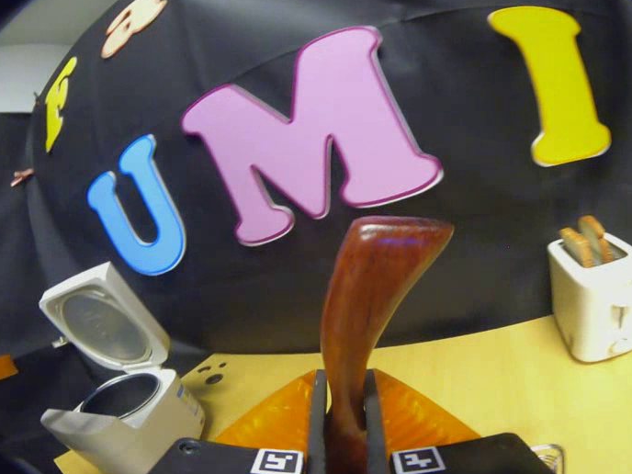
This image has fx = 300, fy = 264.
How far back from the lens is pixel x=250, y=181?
The camera sees pixel x=250, y=181 at a depth of 0.457 m.
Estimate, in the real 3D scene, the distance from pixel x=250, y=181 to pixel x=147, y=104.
From pixel x=250, y=181 to pixel x=147, y=104 it is 0.303 m.
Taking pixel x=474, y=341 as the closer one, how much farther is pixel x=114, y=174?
The extra depth of pixel x=114, y=174 over pixel x=474, y=341 is 0.086 m.
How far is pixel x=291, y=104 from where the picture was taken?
The range from the camera to pixel x=291, y=104 is 0.388 m.
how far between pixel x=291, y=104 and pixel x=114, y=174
The Euclidean distance from pixel x=291, y=104 to pixel x=114, y=174 measures 0.453 m.
